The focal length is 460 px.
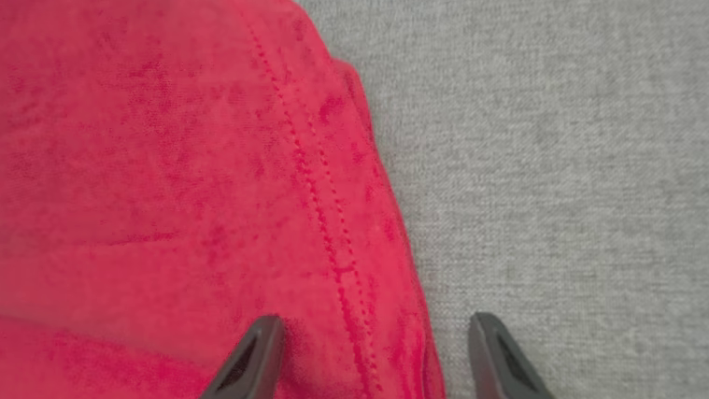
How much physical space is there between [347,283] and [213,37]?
6.6cm

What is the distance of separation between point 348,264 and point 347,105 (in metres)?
0.041

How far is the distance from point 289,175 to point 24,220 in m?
0.063

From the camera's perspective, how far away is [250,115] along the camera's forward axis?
0.367 feet

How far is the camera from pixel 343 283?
3.94 inches

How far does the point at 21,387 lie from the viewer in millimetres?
124

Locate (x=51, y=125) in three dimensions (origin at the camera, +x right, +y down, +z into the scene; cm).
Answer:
(-6.7, -1.6, 10.7)

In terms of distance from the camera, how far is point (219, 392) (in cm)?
7.8

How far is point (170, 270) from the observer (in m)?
0.106

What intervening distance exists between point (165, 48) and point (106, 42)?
0.012 metres

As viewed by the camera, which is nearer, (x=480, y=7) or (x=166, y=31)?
(x=166, y=31)

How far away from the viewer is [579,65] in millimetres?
121

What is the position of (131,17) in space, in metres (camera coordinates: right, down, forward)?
(-0.050, -0.040, 0.112)

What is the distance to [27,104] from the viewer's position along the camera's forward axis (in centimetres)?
10.7

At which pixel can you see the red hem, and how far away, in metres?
(366, 379), 0.090 metres

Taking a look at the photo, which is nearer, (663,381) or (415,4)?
(663,381)

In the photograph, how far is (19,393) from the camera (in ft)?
0.406

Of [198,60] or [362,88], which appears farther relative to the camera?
[362,88]
